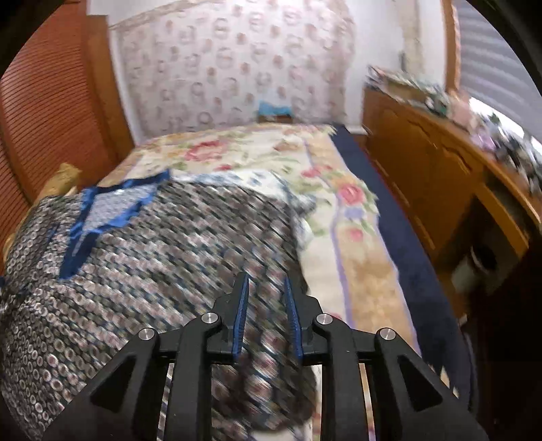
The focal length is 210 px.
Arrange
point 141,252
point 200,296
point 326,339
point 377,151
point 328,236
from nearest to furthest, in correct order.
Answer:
point 326,339 → point 200,296 → point 141,252 → point 328,236 → point 377,151

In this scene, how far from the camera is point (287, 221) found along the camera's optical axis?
0.240m

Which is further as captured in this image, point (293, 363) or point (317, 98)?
point (317, 98)

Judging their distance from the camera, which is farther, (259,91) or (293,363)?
(259,91)

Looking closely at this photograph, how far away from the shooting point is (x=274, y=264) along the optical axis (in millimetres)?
191

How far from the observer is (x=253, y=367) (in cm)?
12.2

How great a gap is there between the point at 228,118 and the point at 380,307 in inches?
79.04

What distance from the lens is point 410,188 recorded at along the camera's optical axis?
1.153 meters

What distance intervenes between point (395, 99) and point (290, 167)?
1086 mm

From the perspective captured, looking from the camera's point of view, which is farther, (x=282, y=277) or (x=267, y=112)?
(x=267, y=112)

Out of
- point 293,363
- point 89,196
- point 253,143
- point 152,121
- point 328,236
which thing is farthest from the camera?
point 152,121

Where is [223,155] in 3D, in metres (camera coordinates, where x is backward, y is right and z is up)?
(-1.022, -0.243, 0.336)

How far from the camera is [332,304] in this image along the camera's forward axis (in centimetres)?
41.9

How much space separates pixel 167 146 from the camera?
120.5 centimetres

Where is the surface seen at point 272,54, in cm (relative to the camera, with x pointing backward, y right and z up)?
(-144.3, 2.3, 148.5)

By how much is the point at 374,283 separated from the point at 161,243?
0.460m

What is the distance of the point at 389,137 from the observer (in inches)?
53.02

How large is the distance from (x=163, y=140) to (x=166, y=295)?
4.652ft

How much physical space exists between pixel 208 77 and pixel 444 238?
2.196m

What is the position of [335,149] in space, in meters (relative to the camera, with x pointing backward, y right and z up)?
(-1.003, 0.332, 0.366)

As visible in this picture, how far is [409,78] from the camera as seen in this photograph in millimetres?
1112

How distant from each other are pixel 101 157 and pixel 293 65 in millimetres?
1714

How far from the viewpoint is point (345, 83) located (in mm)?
1587
